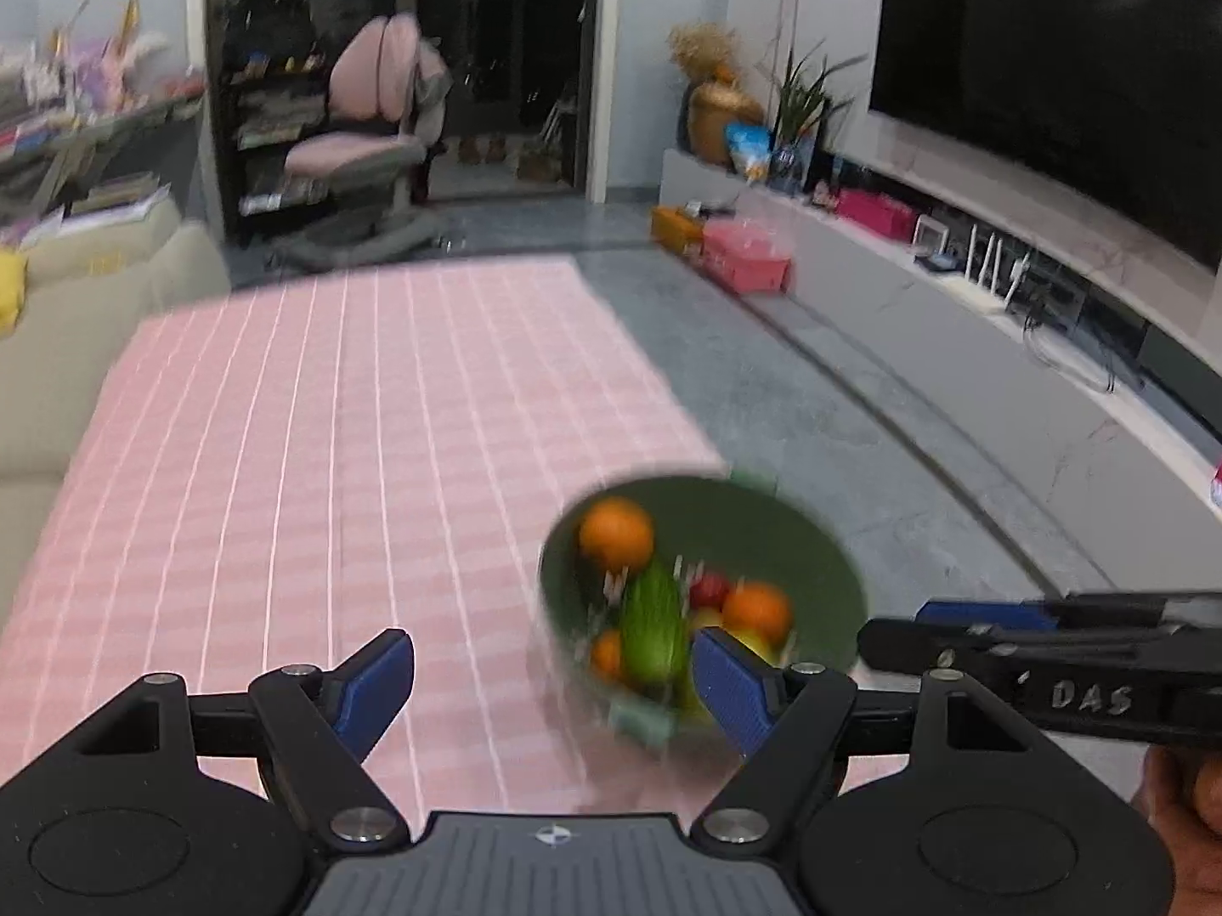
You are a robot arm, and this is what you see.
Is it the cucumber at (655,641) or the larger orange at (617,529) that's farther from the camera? larger orange
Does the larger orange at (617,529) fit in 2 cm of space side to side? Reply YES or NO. NO
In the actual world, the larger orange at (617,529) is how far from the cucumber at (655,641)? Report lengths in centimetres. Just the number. 9.4
